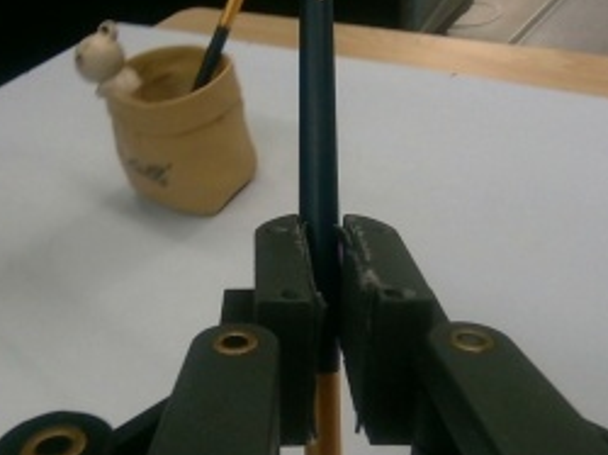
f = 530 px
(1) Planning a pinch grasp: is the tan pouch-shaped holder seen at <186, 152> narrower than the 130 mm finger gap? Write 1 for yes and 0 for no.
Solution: 1
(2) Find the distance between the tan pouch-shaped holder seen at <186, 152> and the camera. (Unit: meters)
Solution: Around 0.289 m.
